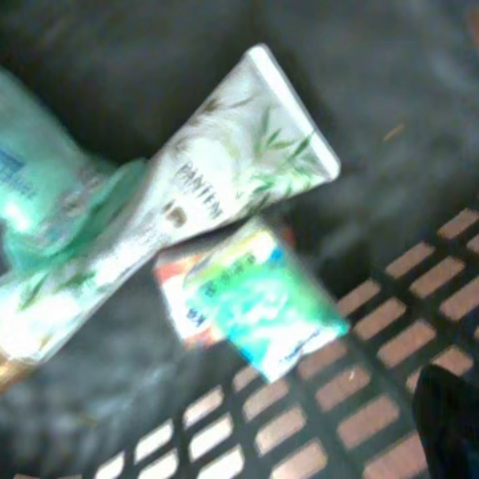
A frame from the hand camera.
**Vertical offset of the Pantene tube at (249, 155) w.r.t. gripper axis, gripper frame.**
Just 1.9 cm up.

